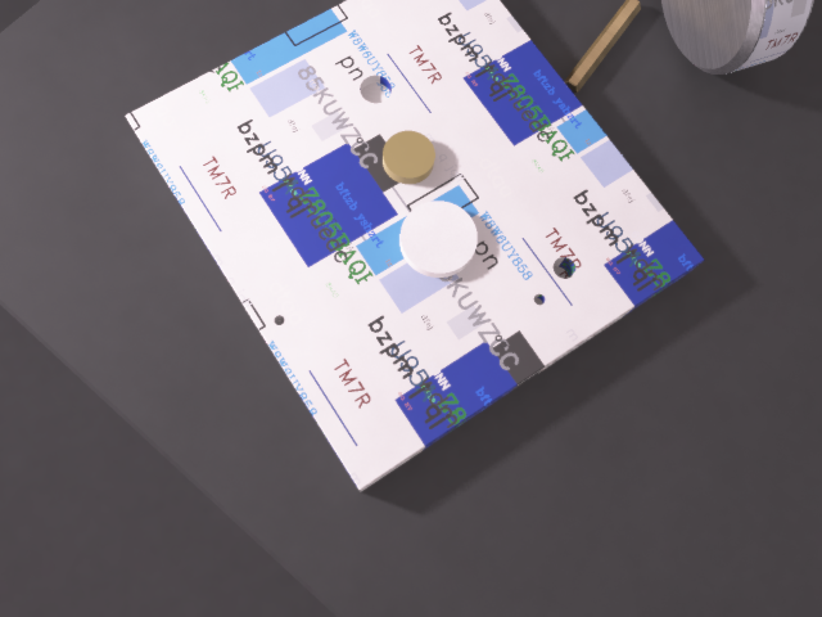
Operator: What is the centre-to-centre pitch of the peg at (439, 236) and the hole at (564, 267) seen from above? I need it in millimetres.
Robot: 62
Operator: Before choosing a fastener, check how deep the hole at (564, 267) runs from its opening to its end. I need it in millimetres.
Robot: 14
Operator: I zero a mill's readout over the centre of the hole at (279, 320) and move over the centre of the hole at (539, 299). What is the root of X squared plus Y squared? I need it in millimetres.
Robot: 123
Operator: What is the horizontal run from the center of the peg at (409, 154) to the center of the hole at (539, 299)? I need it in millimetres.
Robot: 94
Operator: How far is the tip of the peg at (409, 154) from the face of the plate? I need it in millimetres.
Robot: 7
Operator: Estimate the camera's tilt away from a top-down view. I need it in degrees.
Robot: 16
